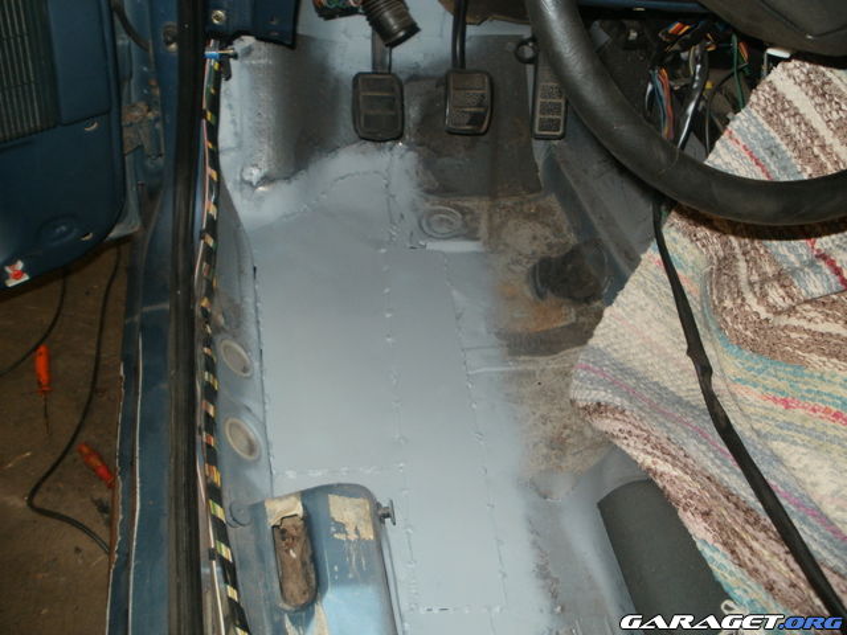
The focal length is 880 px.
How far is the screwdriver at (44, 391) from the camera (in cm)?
134.6
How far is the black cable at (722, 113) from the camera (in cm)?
90.0
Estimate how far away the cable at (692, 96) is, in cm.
87.0
